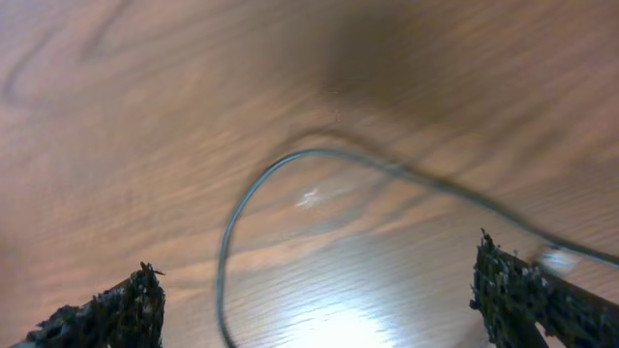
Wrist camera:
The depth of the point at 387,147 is 238 millimeters.
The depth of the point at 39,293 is 298 millimeters.
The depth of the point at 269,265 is 253 millimeters.
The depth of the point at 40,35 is 307 millimeters.
